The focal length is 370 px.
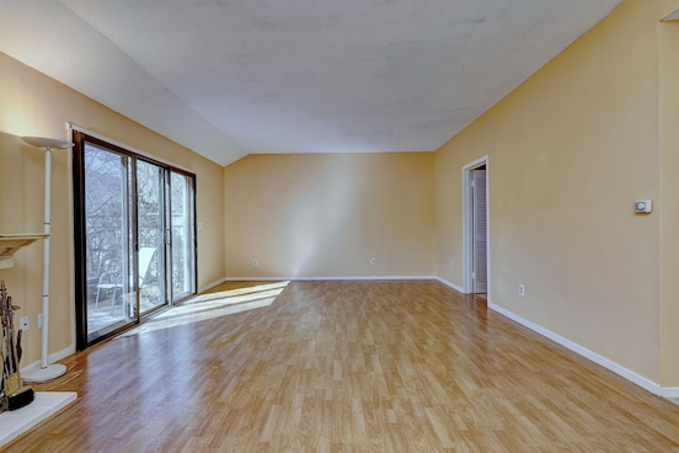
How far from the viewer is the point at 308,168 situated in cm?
761

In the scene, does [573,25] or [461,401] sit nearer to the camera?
[461,401]

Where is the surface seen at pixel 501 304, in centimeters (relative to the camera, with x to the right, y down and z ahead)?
(202, 97, 461)

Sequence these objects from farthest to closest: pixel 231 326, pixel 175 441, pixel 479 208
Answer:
1. pixel 479 208
2. pixel 231 326
3. pixel 175 441

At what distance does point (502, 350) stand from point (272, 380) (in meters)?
2.00

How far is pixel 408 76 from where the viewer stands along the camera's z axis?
146 inches

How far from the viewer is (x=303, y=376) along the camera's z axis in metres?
2.74

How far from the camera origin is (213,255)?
7.02 m

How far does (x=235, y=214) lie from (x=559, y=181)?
5969 mm

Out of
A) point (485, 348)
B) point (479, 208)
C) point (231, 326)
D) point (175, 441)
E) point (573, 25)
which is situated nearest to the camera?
point (175, 441)

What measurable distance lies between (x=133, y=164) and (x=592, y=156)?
179 inches

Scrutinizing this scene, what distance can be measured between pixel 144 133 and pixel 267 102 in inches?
60.7

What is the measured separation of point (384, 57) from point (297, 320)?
299 centimetres

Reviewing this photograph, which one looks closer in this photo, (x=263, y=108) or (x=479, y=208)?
(x=263, y=108)

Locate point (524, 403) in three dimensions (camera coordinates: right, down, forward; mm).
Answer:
(1135, 1083, 2266)

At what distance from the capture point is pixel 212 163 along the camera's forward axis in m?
6.95

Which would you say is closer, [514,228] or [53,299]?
[53,299]

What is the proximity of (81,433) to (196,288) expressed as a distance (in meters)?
4.36

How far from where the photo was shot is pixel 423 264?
25.0 feet

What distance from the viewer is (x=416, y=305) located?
513 cm

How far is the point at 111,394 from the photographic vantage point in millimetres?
2467

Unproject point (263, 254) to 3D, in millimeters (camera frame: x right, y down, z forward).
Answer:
(-1569, 574, 7638)

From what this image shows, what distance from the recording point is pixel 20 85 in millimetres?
2749
